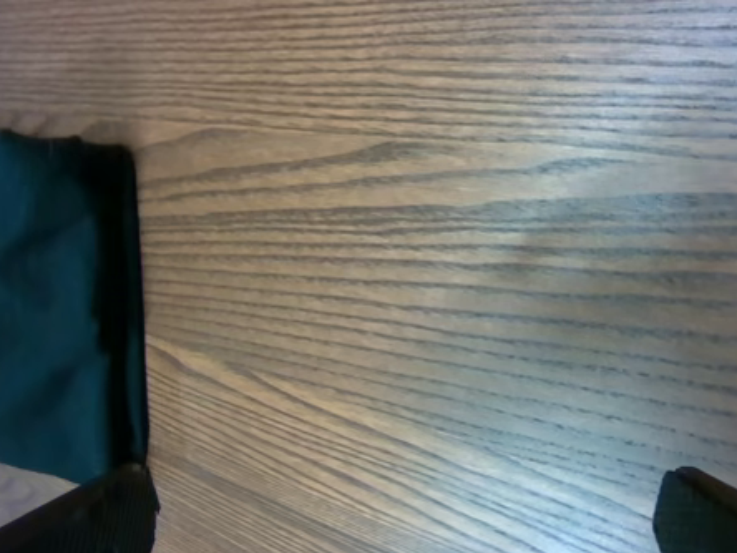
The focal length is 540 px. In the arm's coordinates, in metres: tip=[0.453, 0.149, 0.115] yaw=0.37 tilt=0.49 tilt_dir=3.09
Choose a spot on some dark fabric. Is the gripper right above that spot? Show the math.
Dark fabric: at (9, 246)
Going straight down, the gripper lands at: (550, 323)
Error right in the picture ≈ -0.345 m
Error up in the picture ≈ 0.005 m
Picture right, in the arm's axes = (cos(yaw), sin(yaw)) = (cos(0.37), sin(0.37)) = (0.932, 0.362)
Picture up, in the arm's axes = (-sin(yaw), cos(yaw)) = (-0.362, 0.932)
Move = error right * picture right + error up * picture up = -0.345 * (0.932, 0.362) + 0.005 * (-0.362, 0.932) = (-0.323, -0.120) m
Target = tip + move = (0.453, 0.149) + (-0.323, -0.120) = (0.130, 0.029) m
Distance to move = sqrt((-0.323)^2 + (-0.120)^2) = 0.345 m
Lined up (within 0.02 m)? 0.345 >= 0.02, so no
